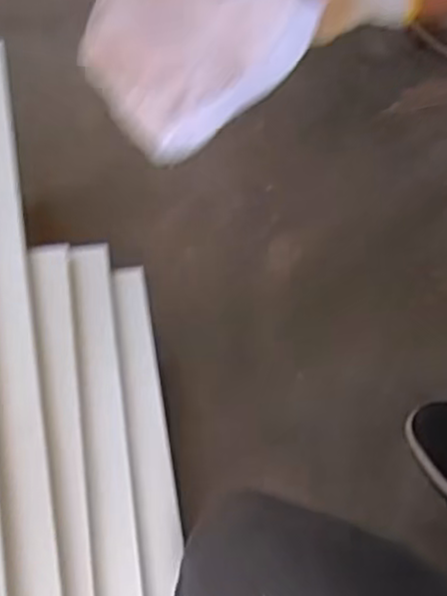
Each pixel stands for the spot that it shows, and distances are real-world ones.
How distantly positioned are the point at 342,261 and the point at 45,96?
1.803 feet

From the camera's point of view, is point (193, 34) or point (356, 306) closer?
point (193, 34)

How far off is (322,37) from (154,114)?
0.390ft

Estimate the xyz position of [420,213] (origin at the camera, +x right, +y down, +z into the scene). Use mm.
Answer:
(270, -121, 1023)

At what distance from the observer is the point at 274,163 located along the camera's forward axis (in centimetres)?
102.8

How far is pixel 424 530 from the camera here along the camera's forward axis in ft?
2.72

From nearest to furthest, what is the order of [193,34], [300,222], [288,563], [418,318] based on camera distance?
[193,34] → [288,563] → [418,318] → [300,222]

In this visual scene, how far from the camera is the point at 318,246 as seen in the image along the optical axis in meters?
1.01

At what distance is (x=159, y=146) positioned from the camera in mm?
471

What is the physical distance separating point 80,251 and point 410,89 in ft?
2.11

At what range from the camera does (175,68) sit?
451 millimetres

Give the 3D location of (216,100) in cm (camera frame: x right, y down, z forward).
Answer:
(-0.5, -12.8, 45.8)

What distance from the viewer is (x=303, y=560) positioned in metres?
0.57

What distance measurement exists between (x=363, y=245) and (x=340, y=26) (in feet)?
1.86

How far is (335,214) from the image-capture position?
40.70 inches

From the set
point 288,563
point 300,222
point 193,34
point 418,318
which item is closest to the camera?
point 193,34

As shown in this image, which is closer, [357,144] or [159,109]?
[159,109]

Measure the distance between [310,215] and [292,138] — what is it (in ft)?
0.38

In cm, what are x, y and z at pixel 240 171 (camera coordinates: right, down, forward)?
(2.4, -17.7, 99.7)

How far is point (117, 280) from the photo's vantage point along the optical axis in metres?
0.79

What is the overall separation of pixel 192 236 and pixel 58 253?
24.9cm

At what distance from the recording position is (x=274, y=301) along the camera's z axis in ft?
3.13

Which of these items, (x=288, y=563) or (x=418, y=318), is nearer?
(x=288, y=563)
